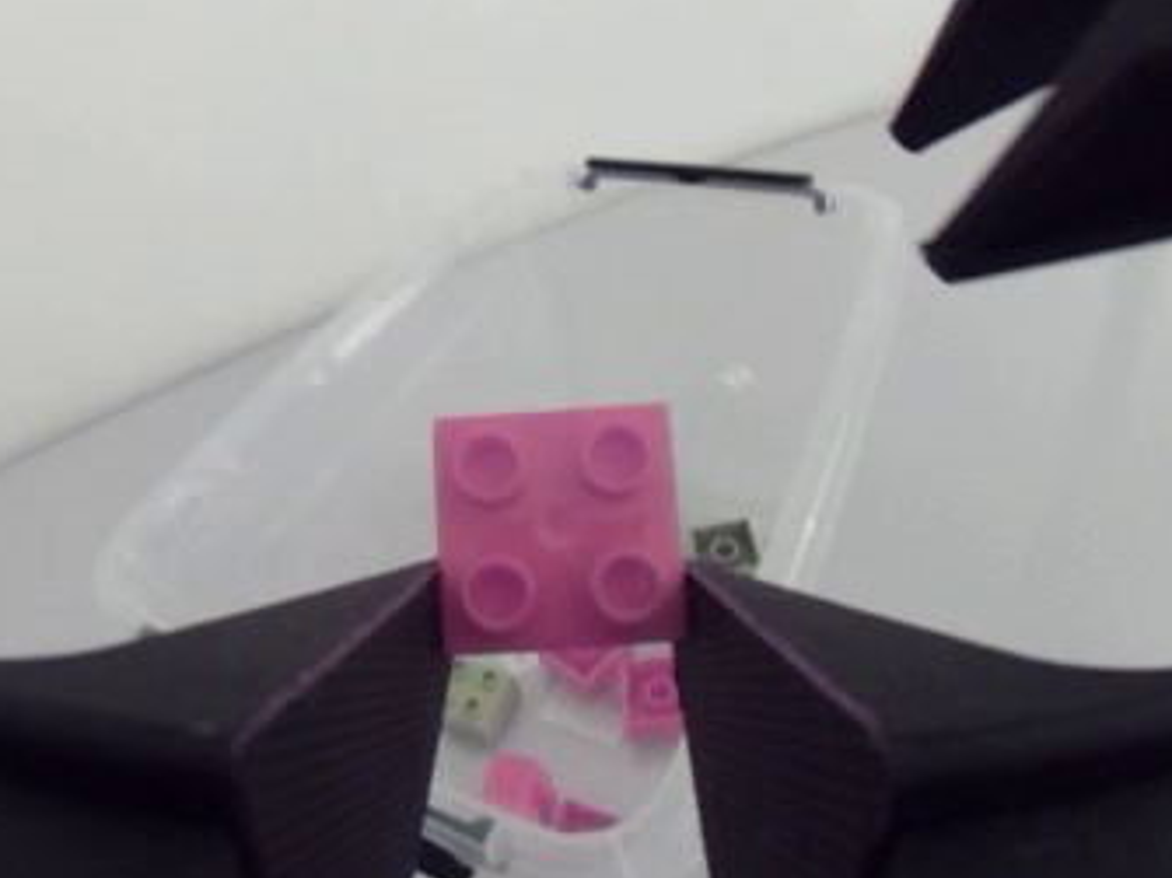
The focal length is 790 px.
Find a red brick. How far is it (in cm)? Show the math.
Pixel: (565, 526)
Opposite edges: (435, 539), (679, 523)
Size in pixels = sqrt((679 - 435)^2 + (539 - 523)^2) = 245 px
Physical size ≈ 3.2 cm
Distance = focal length * physical size / size in pixels = 790 * 3.2 / 245 = 10.3 cm
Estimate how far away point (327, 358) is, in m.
0.300
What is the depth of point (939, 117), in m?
0.199
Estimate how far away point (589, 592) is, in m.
0.098
